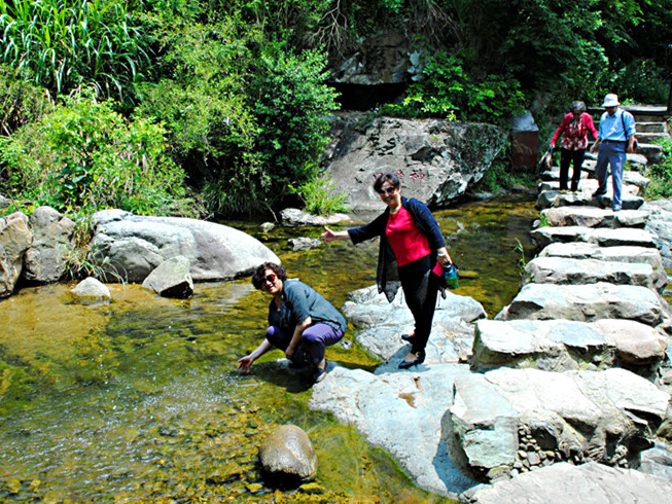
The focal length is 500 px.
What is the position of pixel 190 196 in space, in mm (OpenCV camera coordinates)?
(-3021, -1146, 10460)

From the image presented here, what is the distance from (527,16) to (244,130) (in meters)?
8.73

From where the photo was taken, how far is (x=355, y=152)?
12226mm

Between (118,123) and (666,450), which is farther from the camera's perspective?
(118,123)

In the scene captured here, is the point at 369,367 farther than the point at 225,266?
No

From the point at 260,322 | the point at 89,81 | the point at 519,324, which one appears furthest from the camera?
the point at 89,81

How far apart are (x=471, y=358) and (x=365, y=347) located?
1203 millimetres

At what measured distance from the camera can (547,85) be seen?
47.7 ft

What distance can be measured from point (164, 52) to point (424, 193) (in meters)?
6.75

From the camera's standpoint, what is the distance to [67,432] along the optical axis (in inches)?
138

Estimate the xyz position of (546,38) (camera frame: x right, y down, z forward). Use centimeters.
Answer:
(558, -565, 1344)

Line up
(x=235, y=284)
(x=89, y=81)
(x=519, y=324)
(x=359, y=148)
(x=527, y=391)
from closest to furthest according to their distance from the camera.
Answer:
(x=527, y=391)
(x=519, y=324)
(x=235, y=284)
(x=89, y=81)
(x=359, y=148)

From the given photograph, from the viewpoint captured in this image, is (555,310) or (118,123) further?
(118,123)

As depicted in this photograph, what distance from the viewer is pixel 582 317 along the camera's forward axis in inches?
179

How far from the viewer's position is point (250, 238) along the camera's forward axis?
7698 millimetres

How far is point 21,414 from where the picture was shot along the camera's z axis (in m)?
3.72

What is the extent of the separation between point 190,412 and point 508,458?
2.26 meters

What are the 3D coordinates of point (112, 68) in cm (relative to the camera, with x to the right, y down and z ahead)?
(-457, -376, 1027)

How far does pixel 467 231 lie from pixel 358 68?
22.1 ft

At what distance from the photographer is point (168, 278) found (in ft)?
21.3

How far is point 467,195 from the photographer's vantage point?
1254 centimetres

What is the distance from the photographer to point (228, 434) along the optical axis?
355 centimetres

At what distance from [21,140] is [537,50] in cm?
1243
